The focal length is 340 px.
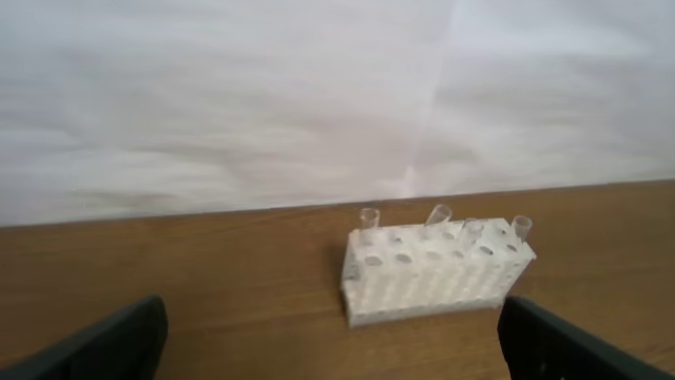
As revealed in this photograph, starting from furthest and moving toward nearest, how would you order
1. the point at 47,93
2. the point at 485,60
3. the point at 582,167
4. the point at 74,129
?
the point at 582,167 > the point at 485,60 > the point at 74,129 > the point at 47,93

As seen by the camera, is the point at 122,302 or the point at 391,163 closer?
the point at 122,302

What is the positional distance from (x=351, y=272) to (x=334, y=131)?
175 millimetres

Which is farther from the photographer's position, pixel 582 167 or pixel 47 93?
pixel 582 167

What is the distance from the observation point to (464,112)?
442 mm

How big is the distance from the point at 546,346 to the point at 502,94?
42.8 cm

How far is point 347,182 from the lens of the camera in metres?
0.48

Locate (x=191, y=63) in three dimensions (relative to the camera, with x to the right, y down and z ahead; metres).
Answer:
(-0.140, -0.126, 0.338)

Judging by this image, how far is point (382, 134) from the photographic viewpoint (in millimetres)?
438

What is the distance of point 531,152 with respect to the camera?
51.1 cm

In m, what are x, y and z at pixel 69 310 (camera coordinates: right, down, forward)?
(-0.268, 0.123, 0.345)

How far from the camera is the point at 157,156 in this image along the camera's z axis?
39.9 centimetres

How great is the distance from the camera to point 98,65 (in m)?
0.32

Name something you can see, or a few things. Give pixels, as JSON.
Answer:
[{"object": "test tubes", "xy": [368, 221]}]

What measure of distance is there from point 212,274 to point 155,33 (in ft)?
0.84

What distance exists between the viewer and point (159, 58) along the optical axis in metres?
0.33

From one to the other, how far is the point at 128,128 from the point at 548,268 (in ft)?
1.74

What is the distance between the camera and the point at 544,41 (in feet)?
1.31
